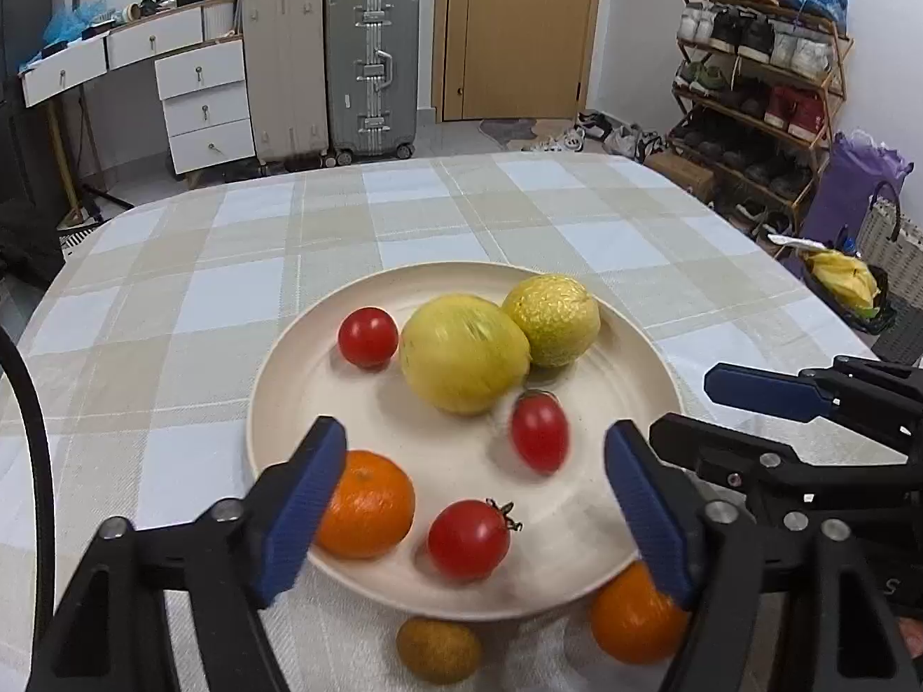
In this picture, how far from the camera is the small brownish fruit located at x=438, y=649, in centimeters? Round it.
13

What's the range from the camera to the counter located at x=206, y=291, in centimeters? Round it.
33

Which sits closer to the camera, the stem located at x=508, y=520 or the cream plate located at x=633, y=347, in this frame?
stem

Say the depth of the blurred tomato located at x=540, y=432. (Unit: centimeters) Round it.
21

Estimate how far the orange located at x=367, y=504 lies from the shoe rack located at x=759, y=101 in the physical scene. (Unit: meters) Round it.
2.07

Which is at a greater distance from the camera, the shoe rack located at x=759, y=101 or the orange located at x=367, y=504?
shoe rack

